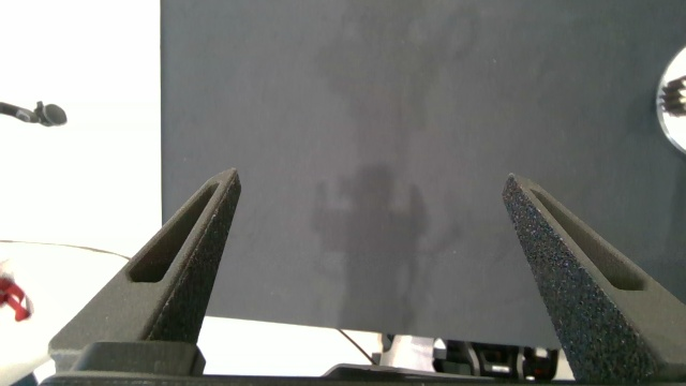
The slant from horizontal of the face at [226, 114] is 0°.
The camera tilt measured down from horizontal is 83°.
